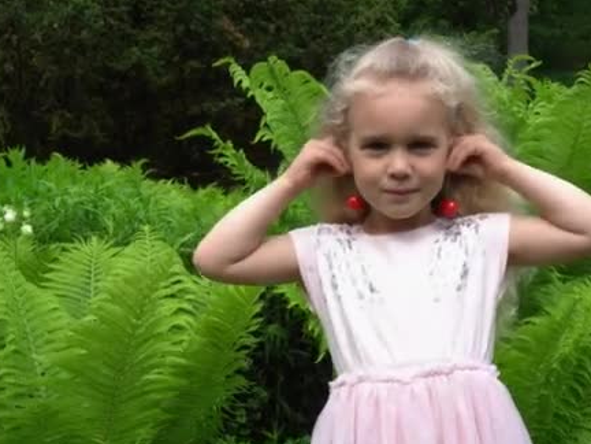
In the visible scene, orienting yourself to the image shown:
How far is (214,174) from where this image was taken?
22205 millimetres

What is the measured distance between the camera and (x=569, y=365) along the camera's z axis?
458 centimetres

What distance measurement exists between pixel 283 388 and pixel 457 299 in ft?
9.41

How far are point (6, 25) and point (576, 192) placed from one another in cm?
1988

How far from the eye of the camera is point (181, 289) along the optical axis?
4.48 metres

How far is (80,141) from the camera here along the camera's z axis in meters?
22.5

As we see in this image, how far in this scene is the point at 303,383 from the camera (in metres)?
5.70

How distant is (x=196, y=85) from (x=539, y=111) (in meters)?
17.3

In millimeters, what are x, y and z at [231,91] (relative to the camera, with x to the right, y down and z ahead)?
(-873, -1794, 22076)

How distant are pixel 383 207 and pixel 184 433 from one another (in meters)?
1.45

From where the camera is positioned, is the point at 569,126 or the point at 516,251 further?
the point at 569,126

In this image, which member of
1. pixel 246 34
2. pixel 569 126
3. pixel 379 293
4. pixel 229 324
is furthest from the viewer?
pixel 246 34

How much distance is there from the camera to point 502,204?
3.12m

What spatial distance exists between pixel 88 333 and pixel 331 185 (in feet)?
2.63

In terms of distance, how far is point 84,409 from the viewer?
373 cm

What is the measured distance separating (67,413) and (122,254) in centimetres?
82

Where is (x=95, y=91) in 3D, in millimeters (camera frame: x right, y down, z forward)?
(-2830, -1846, 22762)

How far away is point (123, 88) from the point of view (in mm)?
22674

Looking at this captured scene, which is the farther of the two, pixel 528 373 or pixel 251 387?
pixel 251 387

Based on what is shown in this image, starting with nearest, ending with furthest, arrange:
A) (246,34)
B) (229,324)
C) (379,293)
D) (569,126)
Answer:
(379,293) < (229,324) < (569,126) < (246,34)

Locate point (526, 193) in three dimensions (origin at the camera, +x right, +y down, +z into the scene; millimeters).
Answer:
(427, -52, 2964)

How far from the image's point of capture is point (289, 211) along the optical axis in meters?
5.24

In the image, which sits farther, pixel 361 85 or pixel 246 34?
pixel 246 34
